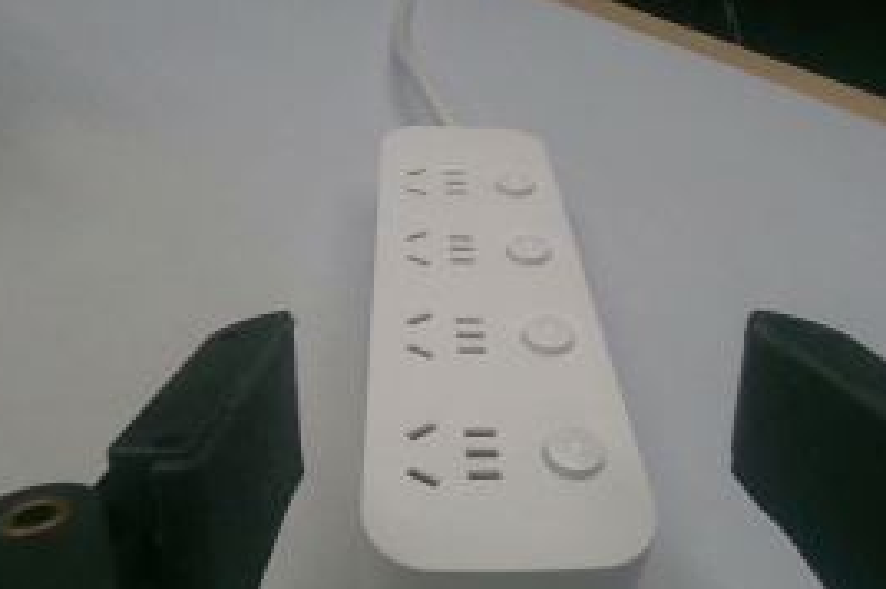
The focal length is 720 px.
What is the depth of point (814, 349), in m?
0.089
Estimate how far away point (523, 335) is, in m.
0.202
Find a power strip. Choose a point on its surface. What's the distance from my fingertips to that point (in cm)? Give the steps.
Where the fingertips would meet: at (495, 369), depth ≈ 11.2 cm
Power strip: at (504, 488), depth ≈ 16.4 cm
Ahead = object depth − fingertip depth = 16.4 − 11.2 = 5.2 cm
Right of the fingertips ≈ 0.6 cm
Down from the fingertips ≈ 3.1 cm
Total distance = √(ahead² + right² + down²) = √(5.2² + 0.6² + 3.1²) = 6.1 cm
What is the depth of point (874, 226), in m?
0.321
